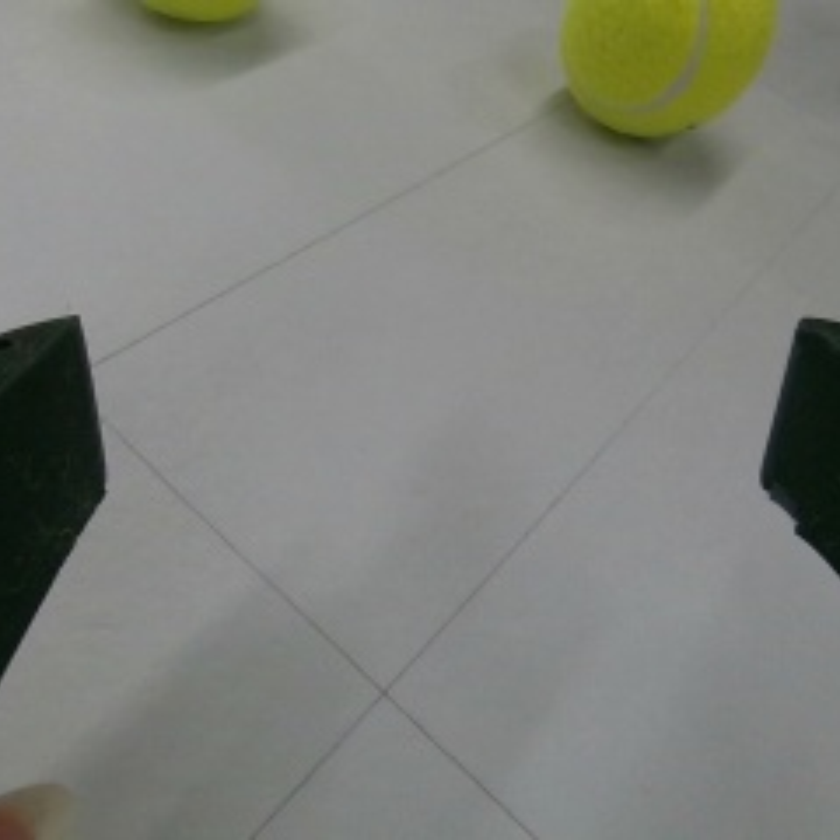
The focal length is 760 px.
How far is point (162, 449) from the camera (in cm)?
15.5
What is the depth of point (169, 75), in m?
0.241
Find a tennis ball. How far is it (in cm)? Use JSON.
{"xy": [659, 57], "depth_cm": 22.7}
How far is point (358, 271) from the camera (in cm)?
20.0
